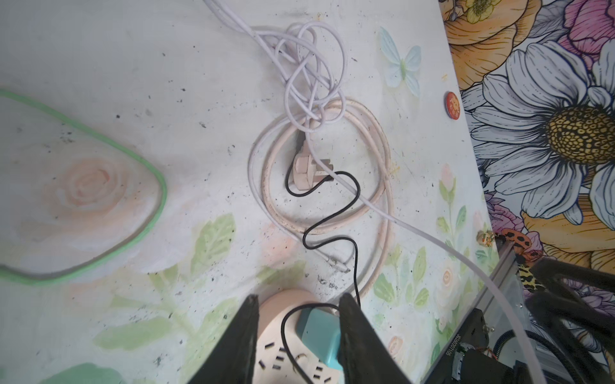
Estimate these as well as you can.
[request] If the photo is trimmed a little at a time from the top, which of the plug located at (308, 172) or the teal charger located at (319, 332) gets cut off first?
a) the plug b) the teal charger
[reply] a) the plug
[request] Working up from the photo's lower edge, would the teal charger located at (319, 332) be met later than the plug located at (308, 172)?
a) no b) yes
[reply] a) no
